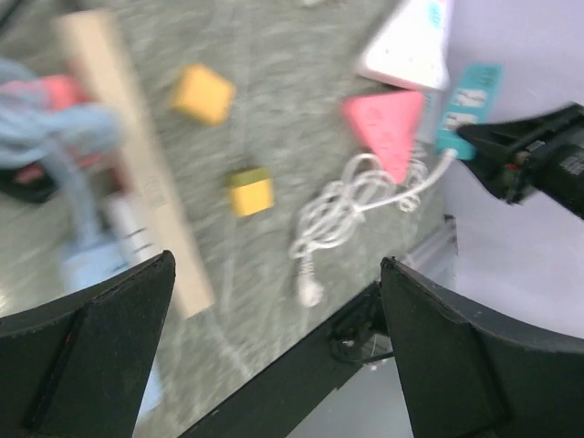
Q1. Guess how far point (172,379) is from the lens. Use a full sentence.
A1. The image puts point (172,379) at a depth of 36.4 centimetres.

Q2. Which sits in front relative to the camera, point (194,279) or point (227,318)? Use a full sentence.
A2. Out of point (194,279) and point (227,318), closest to the camera is point (194,279).

Q3. Out of point (533,121) and point (540,313), which one is the farther away? Use a full sentence.
A3. Out of point (533,121) and point (540,313), the one further from the camera is point (540,313).

Q4. Give me the direct distance from point (227,318) to point (22,213). Use a full sentence.
A4. The Euclidean distance from point (227,318) to point (22,213) measures 22.0 centimetres.

Q5. how far away is point (22,213) from the camera in this shot
Use a full sentence.
A5. In camera coordinates, point (22,213) has a depth of 26.3 centimetres.

Q6. Where along the depth axis is point (478,95), counting from the camera? Use a full sentence.
A6. Point (478,95) has a depth from the camera of 52.6 centimetres.

Q7. How far from point (540,313) is point (172,379)? Use a full sentence.
A7. Between point (172,379) and point (540,313), the distance is 68.8 centimetres.

Q8. I'm wondering how far point (478,95) is from point (533,121). Use a full sentence.
A8. Point (478,95) lies at a distance from point (533,121) of about 16.1 centimetres.

